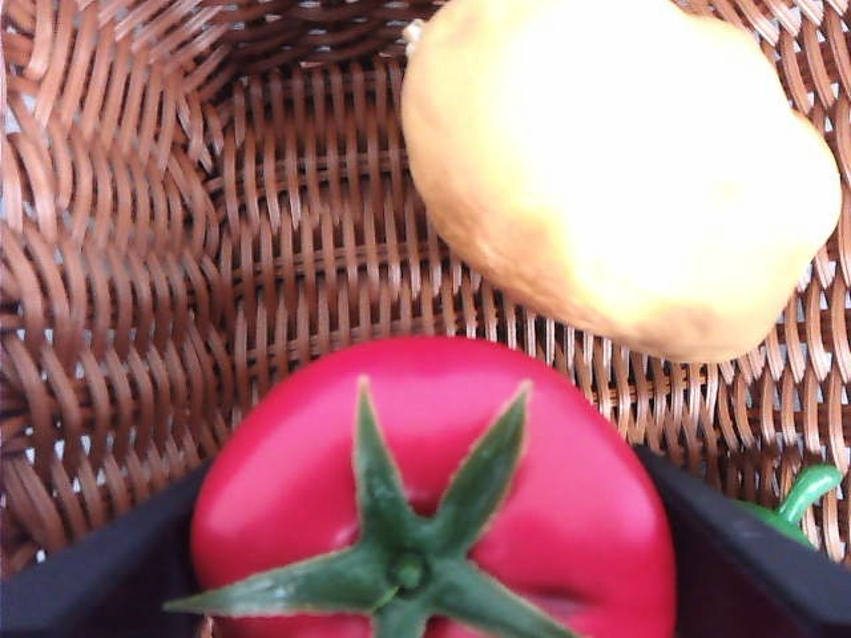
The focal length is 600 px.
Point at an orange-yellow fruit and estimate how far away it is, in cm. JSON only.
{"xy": [625, 174], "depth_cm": 10.5}
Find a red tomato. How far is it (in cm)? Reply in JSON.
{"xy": [438, 520], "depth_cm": 7.7}
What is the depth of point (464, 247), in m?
0.121
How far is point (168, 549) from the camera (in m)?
0.091
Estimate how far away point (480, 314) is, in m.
0.162
